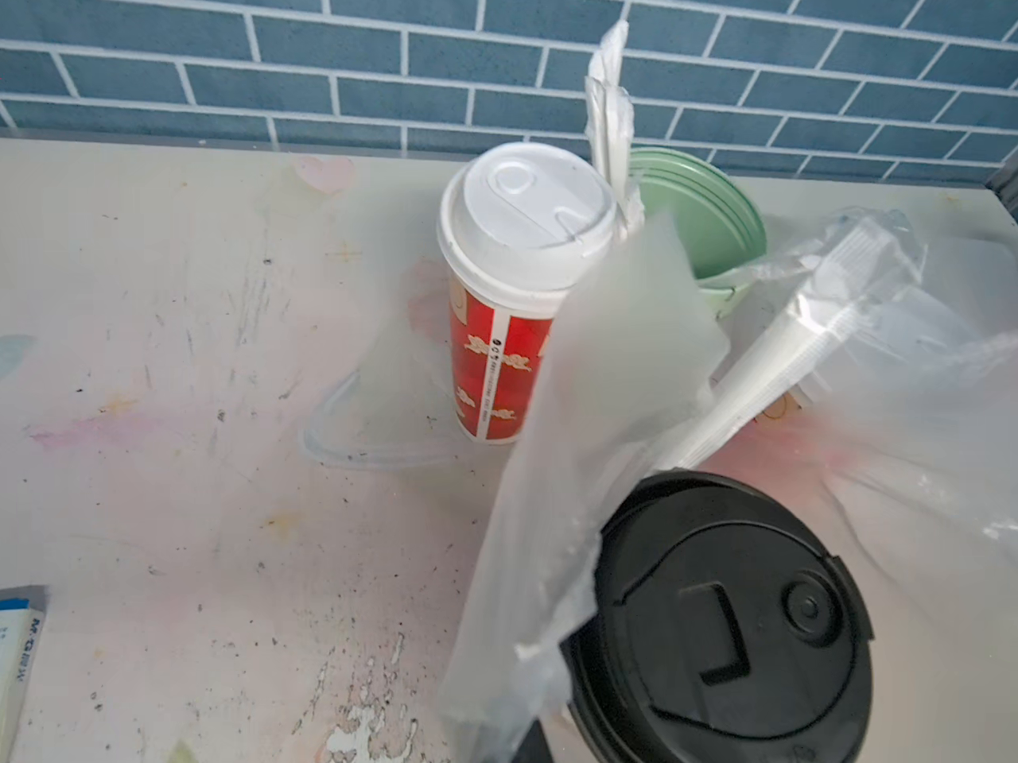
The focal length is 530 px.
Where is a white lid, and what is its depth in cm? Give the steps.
Location: (529, 207)
Opposite edges: (470, 287), (577, 156)
Apparent size = √((577 - 470)² + (287 - 156)²) = 169 px
True size ≈ 8.0 cm
Depth = focal length × true size / apparent size = 530 × 8.0 / 169 = 25.1 cm
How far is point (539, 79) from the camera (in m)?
0.501
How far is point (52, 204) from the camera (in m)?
0.416
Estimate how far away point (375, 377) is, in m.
0.395
